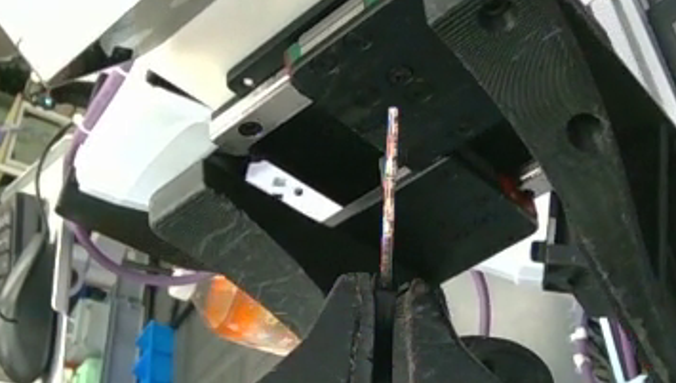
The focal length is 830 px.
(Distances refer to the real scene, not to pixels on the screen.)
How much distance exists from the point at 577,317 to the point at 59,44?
1.846 ft

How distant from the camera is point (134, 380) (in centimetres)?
381.3

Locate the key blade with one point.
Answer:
[387,201]

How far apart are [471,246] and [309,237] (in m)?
0.054

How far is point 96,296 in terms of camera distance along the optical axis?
4.099m

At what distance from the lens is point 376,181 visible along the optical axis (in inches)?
8.94

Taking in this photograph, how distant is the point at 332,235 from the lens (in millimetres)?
218

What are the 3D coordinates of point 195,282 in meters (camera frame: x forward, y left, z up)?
(0.869, 0.146, -0.095)

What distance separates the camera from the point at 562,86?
6.49 inches

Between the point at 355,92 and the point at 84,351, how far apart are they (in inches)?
155.12

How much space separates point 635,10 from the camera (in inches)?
27.99

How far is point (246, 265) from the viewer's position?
20.7 cm

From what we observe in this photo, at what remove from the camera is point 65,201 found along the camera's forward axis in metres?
0.496

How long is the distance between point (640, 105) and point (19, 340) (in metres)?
0.485

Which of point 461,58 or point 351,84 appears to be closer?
point 461,58

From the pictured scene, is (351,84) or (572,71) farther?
(351,84)

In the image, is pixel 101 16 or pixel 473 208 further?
pixel 473 208

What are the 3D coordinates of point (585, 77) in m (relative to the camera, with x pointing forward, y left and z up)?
(0.164, -0.050, 0.023)
